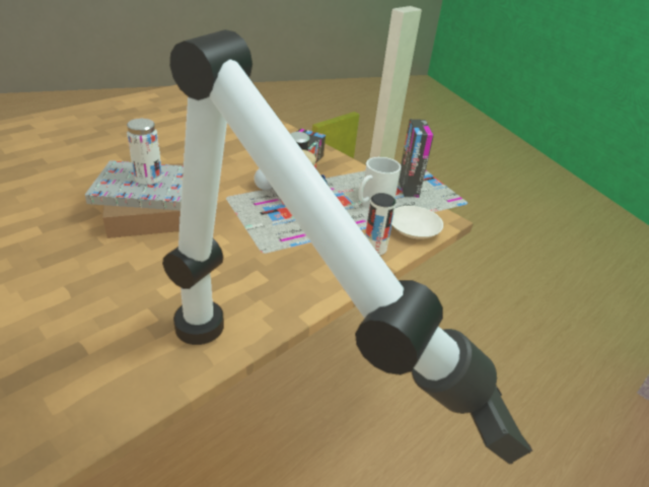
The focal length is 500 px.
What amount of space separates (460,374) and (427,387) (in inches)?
1.52

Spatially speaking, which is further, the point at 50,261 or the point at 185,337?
the point at 50,261

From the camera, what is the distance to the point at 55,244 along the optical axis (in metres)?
1.042

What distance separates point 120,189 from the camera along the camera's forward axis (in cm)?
108.7

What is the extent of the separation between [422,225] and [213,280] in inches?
20.23

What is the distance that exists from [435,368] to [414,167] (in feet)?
2.720

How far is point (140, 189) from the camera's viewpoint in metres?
1.094

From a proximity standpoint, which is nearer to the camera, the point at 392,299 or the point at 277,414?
the point at 392,299

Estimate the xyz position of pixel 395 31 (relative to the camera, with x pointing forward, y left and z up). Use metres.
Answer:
(2.403, -0.342, 1.011)

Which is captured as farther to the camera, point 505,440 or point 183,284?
point 183,284

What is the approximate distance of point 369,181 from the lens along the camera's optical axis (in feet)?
3.985

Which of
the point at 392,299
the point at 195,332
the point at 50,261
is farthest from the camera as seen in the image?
the point at 50,261

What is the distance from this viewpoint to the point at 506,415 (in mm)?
543

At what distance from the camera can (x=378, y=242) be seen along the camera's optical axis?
3.527ft

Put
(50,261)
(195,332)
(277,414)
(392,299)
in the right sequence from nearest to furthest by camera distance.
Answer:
(392,299) → (195,332) → (50,261) → (277,414)

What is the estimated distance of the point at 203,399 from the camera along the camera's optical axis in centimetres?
79.1

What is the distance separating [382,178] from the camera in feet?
3.912

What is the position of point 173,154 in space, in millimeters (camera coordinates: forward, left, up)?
(1392, 417, 246)

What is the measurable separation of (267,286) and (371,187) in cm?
38.9

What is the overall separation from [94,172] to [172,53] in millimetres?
832

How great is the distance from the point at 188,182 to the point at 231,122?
0.508 feet

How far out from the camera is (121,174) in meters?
1.138

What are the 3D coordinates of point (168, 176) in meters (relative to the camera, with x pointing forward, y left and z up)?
(1.148, 0.356, 0.154)
